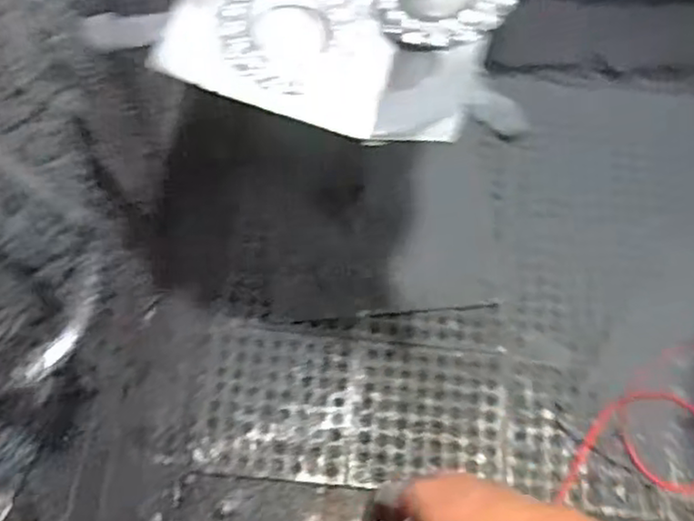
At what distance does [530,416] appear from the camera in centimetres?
139.2

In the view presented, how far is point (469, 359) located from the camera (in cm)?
143.8

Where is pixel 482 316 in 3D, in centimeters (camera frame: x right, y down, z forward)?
(28.8, 12.3, 148.8)

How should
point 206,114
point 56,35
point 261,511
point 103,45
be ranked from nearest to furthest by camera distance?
point 103,45, point 56,35, point 261,511, point 206,114

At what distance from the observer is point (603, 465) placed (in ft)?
4.437

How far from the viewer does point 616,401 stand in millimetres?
1400

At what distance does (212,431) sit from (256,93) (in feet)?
2.587

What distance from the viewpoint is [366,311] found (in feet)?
4.821

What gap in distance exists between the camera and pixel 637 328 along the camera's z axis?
5.099 ft

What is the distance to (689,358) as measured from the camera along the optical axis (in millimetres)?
1484

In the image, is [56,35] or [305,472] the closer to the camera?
[56,35]

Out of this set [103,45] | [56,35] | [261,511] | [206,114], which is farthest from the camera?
[206,114]

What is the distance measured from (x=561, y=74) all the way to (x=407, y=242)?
502 mm

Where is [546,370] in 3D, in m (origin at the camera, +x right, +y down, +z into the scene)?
(0.404, 0.226, 1.417)

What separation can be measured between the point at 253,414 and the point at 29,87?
0.762 metres

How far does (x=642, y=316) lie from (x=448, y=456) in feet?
1.795

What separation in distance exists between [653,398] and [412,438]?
0.477m

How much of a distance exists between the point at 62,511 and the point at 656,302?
4.076 ft

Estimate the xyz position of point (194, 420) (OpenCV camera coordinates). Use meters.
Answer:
(-0.308, 0.325, 1.391)

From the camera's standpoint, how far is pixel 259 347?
144.7 centimetres

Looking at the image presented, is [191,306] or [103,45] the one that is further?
[191,306]

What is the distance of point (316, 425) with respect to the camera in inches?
54.42

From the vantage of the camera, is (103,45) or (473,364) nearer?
(103,45)
